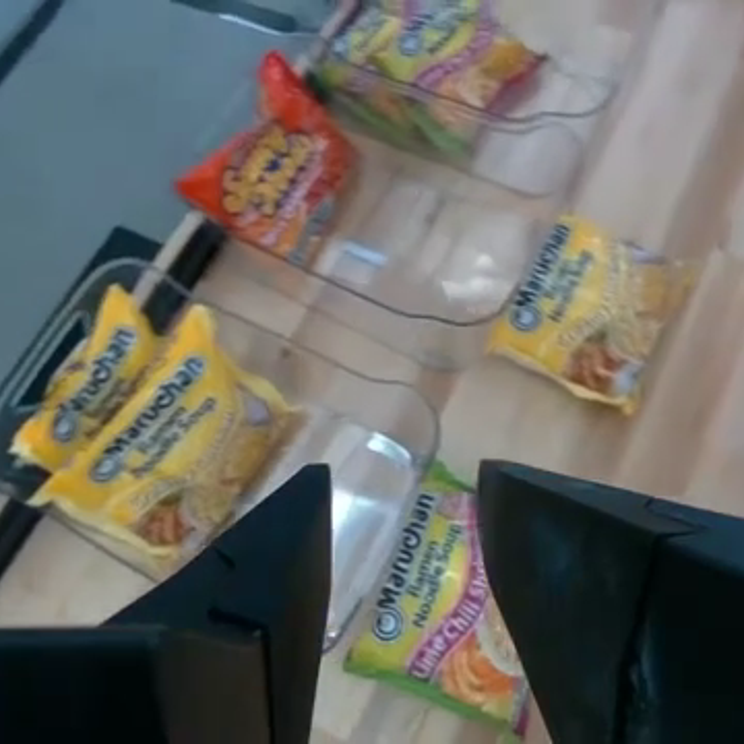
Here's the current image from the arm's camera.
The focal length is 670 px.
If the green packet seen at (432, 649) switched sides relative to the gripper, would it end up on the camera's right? No
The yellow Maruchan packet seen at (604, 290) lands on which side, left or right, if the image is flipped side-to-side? Left
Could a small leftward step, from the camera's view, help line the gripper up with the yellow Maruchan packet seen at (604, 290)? No
